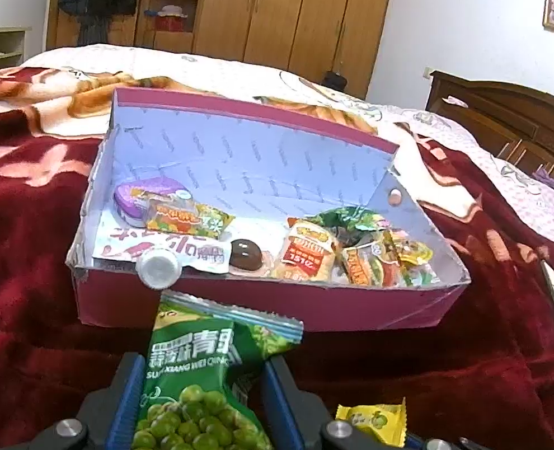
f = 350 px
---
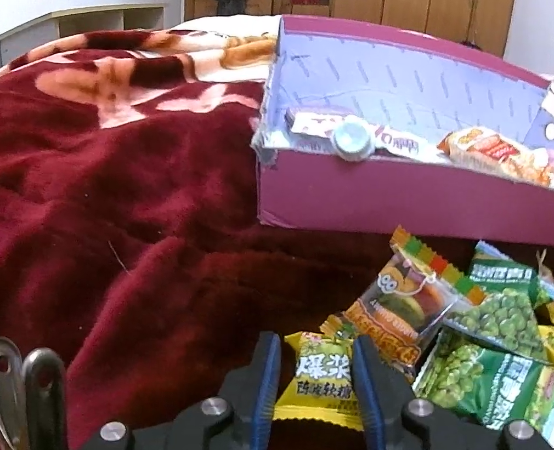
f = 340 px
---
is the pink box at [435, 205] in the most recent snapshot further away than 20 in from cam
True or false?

false

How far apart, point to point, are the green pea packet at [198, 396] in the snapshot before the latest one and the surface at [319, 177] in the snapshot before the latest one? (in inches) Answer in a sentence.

I'd say 11.0 in.

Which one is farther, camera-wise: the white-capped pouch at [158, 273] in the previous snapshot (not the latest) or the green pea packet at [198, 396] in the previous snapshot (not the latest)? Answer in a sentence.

The white-capped pouch is further away.

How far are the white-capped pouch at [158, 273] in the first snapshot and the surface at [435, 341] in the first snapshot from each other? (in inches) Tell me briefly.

Looks like 9.3 in.

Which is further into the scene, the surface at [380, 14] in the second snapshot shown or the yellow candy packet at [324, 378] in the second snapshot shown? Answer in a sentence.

I'd go with the surface at [380, 14] in the second snapshot shown.

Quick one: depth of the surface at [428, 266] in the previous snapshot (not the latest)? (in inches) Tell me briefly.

About 10.2 in.

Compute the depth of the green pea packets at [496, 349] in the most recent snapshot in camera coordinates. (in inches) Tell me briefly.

Approximately 4.5 in.

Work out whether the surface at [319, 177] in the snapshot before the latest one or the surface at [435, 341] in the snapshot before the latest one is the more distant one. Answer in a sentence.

The surface at [319, 177] in the snapshot before the latest one sits farther back.

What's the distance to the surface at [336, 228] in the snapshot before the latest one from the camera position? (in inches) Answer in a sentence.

That's 11.5 in.

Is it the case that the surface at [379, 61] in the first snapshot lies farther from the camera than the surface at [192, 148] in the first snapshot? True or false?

true

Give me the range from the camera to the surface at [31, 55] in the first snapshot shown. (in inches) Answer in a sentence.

I'd say 86.6 in.

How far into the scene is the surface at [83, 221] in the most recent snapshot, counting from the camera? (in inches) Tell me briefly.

Roughly 6.1 in from the viewpoint.

